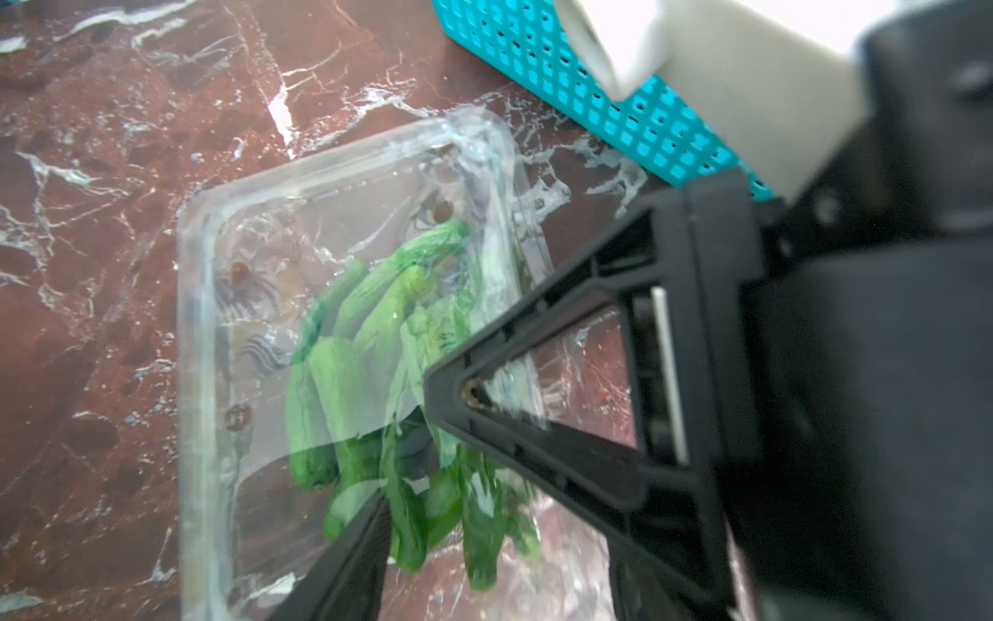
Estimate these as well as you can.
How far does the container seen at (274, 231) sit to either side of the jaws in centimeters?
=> left: 12.8
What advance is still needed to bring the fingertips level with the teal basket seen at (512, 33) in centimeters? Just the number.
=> 16.4
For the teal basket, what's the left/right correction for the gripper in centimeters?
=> right: 0.9
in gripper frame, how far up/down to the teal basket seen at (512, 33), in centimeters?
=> up: 12.7
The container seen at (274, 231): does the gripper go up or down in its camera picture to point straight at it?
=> up
